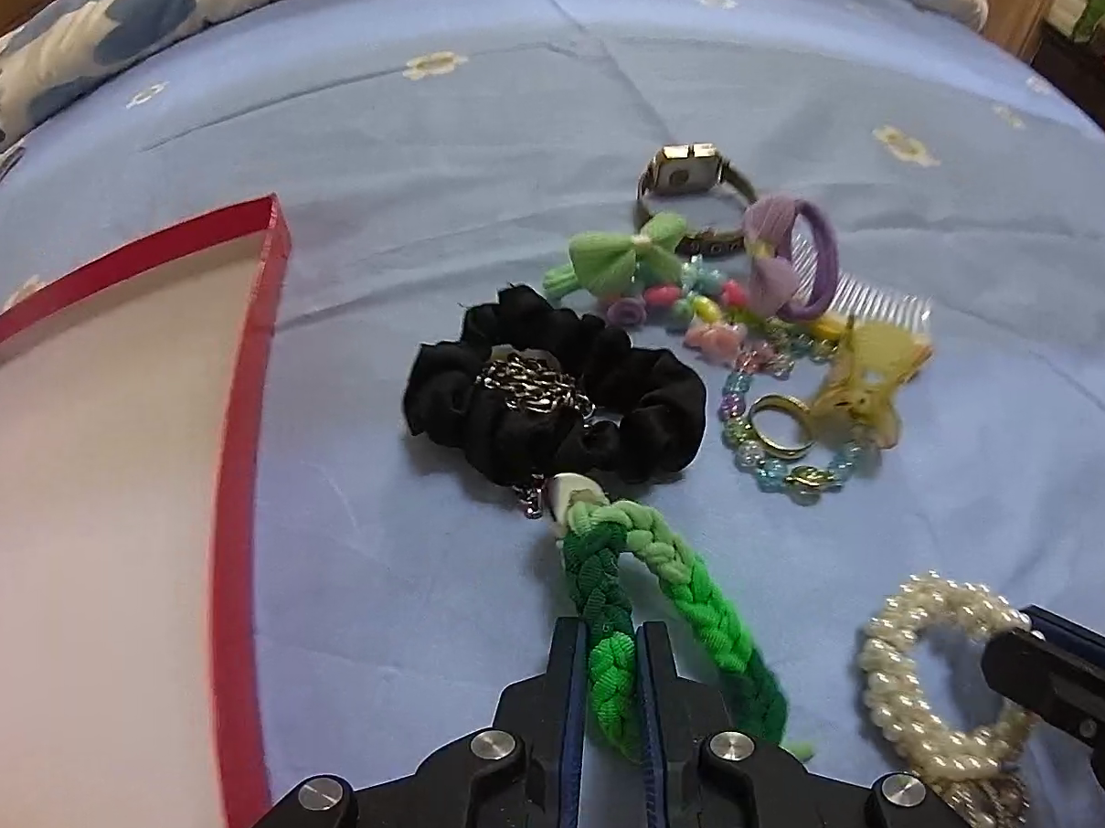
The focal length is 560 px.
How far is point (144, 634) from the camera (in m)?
0.12
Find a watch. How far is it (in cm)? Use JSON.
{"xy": [682, 167], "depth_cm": 22.5}
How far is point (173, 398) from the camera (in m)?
0.16
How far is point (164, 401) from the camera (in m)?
0.16
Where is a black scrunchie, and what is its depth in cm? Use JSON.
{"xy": [652, 389], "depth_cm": 15.8}
